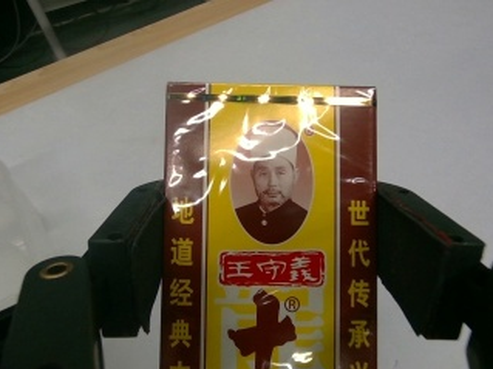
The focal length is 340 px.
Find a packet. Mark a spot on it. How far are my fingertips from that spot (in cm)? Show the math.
Where the fingertips would meet: at (263, 207), depth ≈ 11.4 cm
Packet: at (269, 274), depth ≈ 8.3 cm
Forward = object depth − fingertip depth = 8.3 − 11.4 = -3.1 cm
Right of the fingertips ≈ -0.1 cm
Down from the fingertips ≈ 1.4 cm
Distance = √(forward² + right² + down²) = √((-3.1)² + (-0.1)² + 1.4²) = 3.4 cm
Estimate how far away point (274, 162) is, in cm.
8.5
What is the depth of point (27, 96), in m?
0.349
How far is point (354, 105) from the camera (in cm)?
8.6
